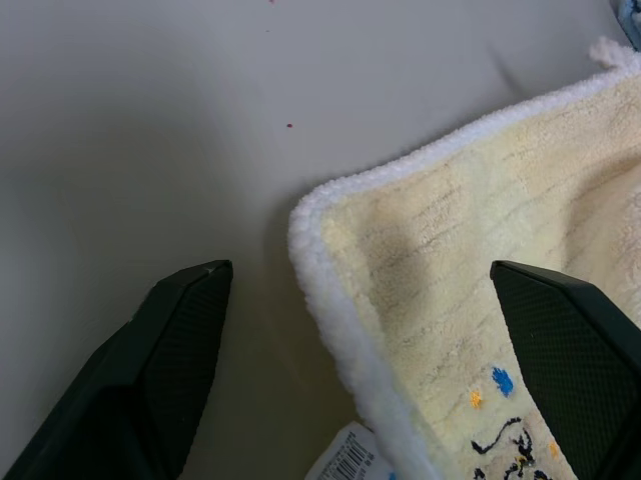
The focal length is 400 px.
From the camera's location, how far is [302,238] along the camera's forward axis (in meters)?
0.100

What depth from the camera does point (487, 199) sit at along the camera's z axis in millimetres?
146

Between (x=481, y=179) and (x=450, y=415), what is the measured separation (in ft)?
0.276

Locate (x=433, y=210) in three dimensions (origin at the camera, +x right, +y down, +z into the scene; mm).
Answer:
(37, -10, 129)

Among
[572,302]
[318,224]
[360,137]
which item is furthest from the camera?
[360,137]

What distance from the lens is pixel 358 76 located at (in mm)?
156

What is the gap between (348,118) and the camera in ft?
0.471

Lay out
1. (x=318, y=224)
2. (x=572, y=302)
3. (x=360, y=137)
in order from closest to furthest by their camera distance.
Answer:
(x=572, y=302)
(x=318, y=224)
(x=360, y=137)

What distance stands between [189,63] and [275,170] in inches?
1.61

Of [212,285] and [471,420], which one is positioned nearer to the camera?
[212,285]

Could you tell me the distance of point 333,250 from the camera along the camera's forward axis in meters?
0.105

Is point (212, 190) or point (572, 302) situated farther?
point (212, 190)

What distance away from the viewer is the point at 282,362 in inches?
3.86

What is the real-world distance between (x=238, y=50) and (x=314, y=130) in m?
0.036

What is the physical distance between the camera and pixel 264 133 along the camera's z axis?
12.3 centimetres

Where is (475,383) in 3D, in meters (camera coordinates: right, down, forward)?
(0.049, 0.045, 0.123)

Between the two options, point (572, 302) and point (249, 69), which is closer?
point (572, 302)

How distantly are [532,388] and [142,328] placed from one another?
79 mm

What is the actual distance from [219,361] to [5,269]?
4.9 cm

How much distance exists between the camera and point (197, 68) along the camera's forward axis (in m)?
0.118

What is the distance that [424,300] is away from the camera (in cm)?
11.8

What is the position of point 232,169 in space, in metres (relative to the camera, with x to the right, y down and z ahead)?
(-0.025, -0.021, 0.113)

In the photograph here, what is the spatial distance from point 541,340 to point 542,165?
0.111m
